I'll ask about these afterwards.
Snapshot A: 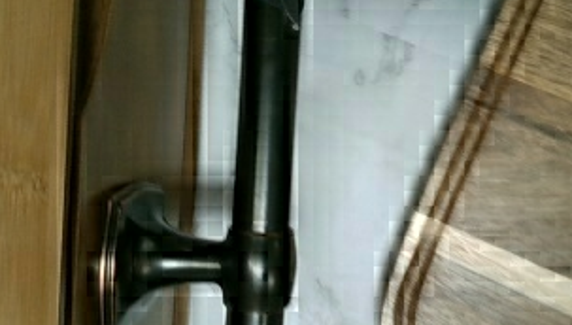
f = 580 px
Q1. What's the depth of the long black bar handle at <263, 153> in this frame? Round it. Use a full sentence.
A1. The camera sees the long black bar handle at <263, 153> at a depth of 8 inches.

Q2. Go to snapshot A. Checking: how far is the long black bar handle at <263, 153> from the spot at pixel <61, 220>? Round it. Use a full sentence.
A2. A string stretched from the long black bar handle at <263, 153> to the spot at pixel <61, 220> would measure 3 inches.

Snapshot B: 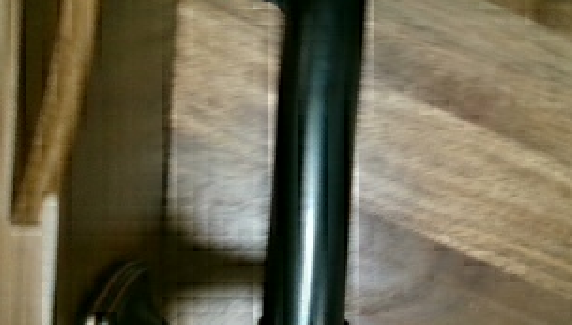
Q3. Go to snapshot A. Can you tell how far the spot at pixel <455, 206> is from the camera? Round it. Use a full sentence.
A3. The spot at pixel <455, 206> lies at roughly 10 inches from the camera.

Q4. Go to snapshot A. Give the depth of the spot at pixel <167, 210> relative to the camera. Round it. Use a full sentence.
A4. The camera sees the spot at pixel <167, 210> at a depth of 10 inches.

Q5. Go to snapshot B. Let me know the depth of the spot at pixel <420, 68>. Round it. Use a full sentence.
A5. Measured from the camera, the spot at pixel <420, 68> is 8 inches away.

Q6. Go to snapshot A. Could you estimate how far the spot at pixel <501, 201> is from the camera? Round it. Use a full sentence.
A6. The spot at pixel <501, 201> lies at roughly 10 inches from the camera.

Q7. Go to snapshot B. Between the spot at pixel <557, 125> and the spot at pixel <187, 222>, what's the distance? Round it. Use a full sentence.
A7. The distance from the spot at pixel <557, 125> to the spot at pixel <187, 222> is 5 inches.

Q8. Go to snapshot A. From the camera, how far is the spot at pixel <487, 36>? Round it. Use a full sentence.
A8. The spot at pixel <487, 36> sits 10 inches from the camera.

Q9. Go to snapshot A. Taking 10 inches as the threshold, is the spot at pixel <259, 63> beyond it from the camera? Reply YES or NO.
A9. NO

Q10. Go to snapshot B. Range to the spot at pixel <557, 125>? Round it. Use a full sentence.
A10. From the lens, the spot at pixel <557, 125> is about 8 inches away.

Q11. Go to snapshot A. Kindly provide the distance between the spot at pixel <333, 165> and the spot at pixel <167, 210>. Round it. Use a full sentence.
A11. Measured point to point, the spot at pixel <333, 165> and the spot at pixel <167, 210> are 3 inches apart.

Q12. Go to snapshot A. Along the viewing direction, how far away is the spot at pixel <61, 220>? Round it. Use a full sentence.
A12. From where the picture was taken, the spot at pixel <61, 220> is about 7 inches away.

